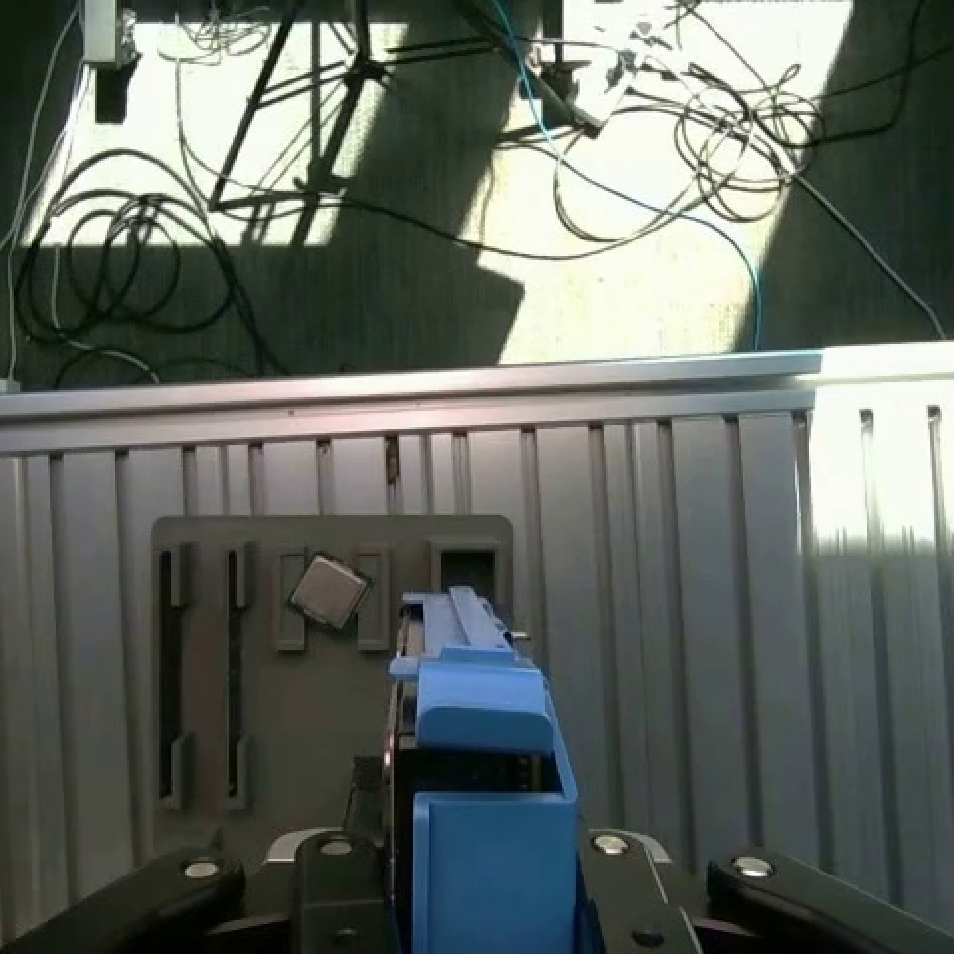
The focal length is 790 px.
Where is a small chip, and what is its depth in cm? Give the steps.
Location: (330, 587)
Endpoints: (312, 621), (344, 566)
Size in pixels = √((344 − 312)² + (621 − 566)²) = 64 px
True size ≈ 3.5 cm
Depth = focal length × true size ÷ size in pixels = 790 × 3.5 ÷ 64 = 43.2 cm
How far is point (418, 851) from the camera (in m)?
0.101
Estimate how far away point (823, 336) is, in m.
1.301
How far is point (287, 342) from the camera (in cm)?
131.2
